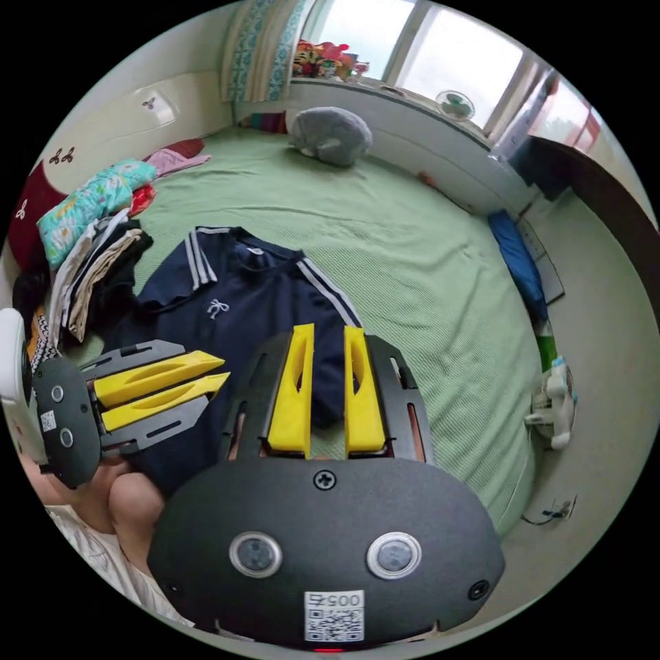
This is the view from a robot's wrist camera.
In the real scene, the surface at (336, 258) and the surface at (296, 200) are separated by 335 millimeters, point to point.
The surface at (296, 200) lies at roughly 585 millimeters from the camera.
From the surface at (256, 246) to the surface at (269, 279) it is 111 millimeters.
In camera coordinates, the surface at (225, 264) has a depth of 412 millimeters.
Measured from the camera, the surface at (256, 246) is 436 millimeters away.
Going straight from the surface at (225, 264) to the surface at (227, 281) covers 57 millimeters.
